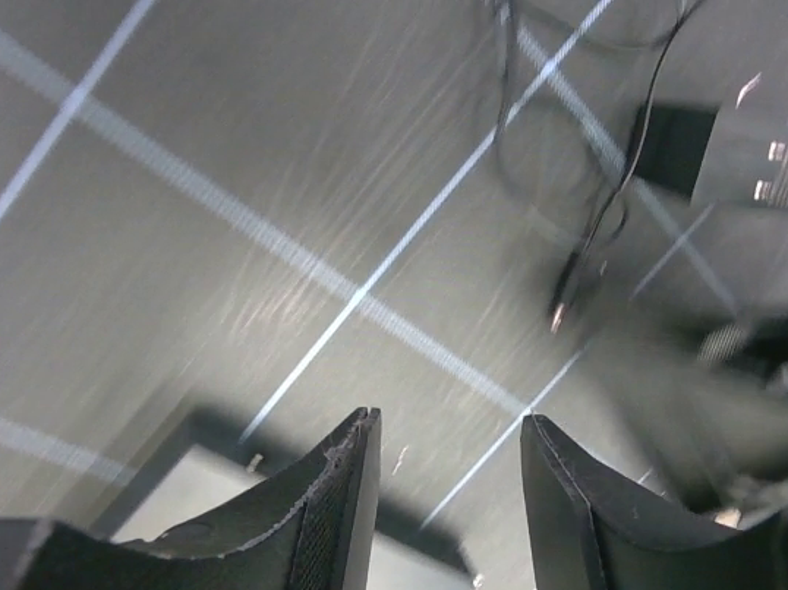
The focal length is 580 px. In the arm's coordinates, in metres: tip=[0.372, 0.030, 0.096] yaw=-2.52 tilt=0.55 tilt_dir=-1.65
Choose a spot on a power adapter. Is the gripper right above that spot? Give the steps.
Power adapter: pixel (706, 154)
Where the gripper would land: (369, 304)
Offset right in the image ≈ 0.107 m
Offset up in the image ≈ 0.057 m
Image right, in the arm's axes = (cos(yaw), sin(yaw)) = (cos(-2.52), sin(-2.52)) = (-0.813, -0.582)
Image up, in the arm's axes = (-sin(yaw), cos(yaw)) = (0.582, -0.813)
Move = offset right * image right + offset up * image up = 0.107 * (-0.813, -0.582) + 0.057 * (0.582, -0.813) = (-0.054, -0.109) m
New position = tip + move = (0.372, 0.030) + (-0.054, -0.109) = (0.318, -0.079) m
Distance to move = sqrt((-0.054)^2 + (-0.109)^2) = 0.122 m
Lined up (within 0.02 m)? 0.122 >= 0.02, so no
